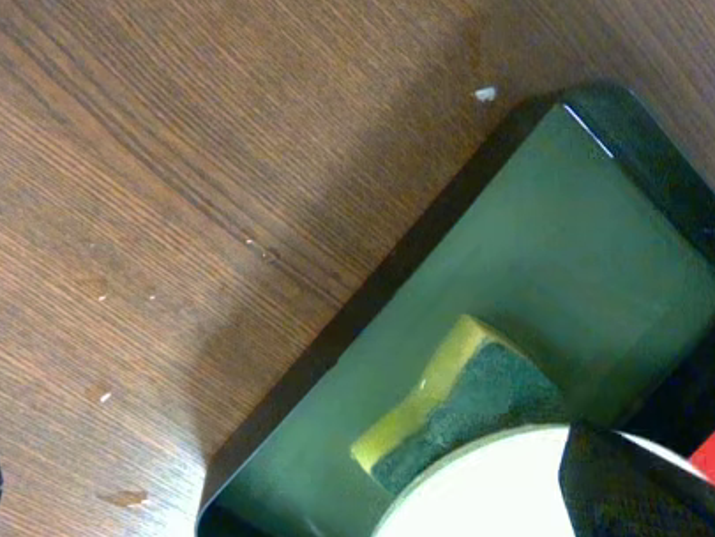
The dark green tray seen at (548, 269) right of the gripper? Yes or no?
Yes
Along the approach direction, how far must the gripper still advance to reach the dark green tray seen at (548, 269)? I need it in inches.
7.3 in
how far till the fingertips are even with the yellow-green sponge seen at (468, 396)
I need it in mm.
147 mm
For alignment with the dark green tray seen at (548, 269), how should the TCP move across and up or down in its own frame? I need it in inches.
Right: 5.2 in, down: 2.5 in
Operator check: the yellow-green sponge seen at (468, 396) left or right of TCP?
Right
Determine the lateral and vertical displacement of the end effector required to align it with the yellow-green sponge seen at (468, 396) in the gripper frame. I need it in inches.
Right: 3.5 in, down: 4.4 in
